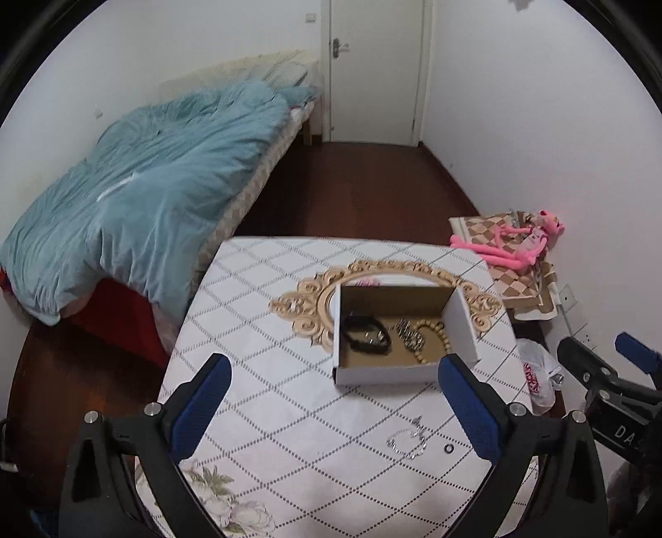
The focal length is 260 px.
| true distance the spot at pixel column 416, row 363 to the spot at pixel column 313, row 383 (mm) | 148 |
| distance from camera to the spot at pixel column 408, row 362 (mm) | 335 |
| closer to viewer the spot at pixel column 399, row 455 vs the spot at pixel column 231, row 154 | spot at pixel column 399, row 455 |
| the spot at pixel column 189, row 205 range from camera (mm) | 416 |
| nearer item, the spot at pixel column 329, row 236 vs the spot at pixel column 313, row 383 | spot at pixel column 313, row 383 |
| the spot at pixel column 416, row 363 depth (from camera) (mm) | 335 |
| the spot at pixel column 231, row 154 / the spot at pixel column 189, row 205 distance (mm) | 269 |
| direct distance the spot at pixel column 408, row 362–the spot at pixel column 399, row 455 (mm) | 132 |
